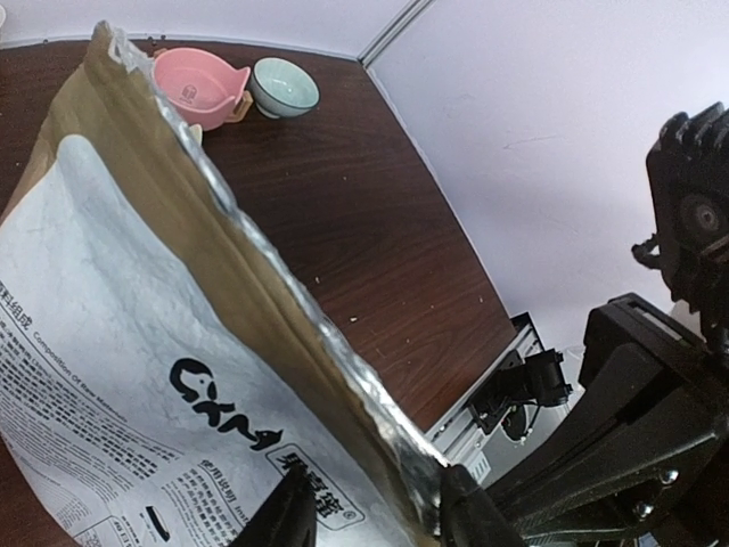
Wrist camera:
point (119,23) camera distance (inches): 16
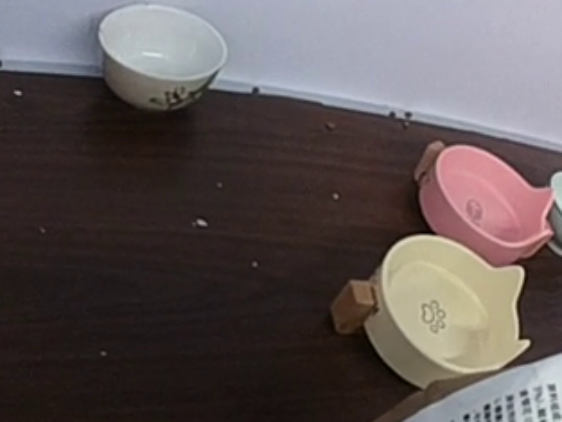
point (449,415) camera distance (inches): 8
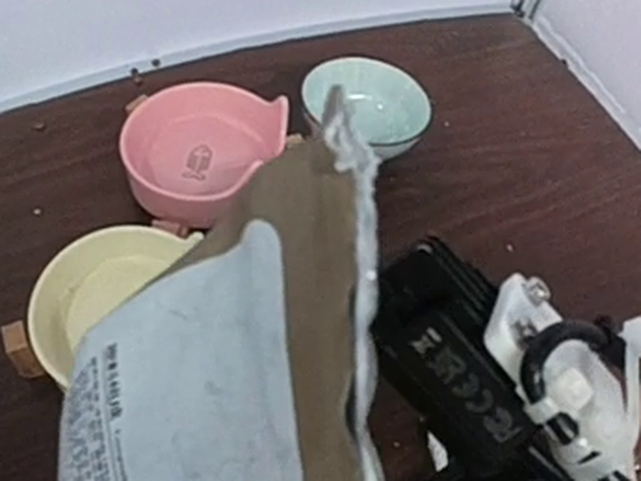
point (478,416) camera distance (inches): 5
